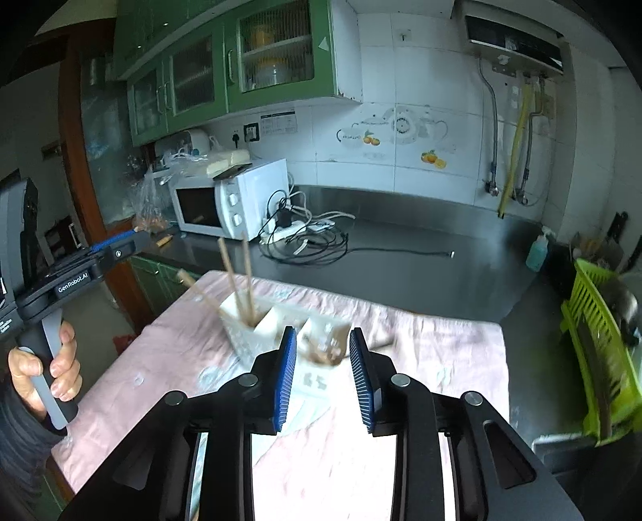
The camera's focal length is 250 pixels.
[request] the depth at point 127,302 in metres?
[reply] 1.104 m.
[request] Does point 368,389 sit beyond the 0.2 m mark from the camera?
[reply] No.
[request] How far away from the viewer does point 336,121 sit in metres?
[reply] 0.839 m.
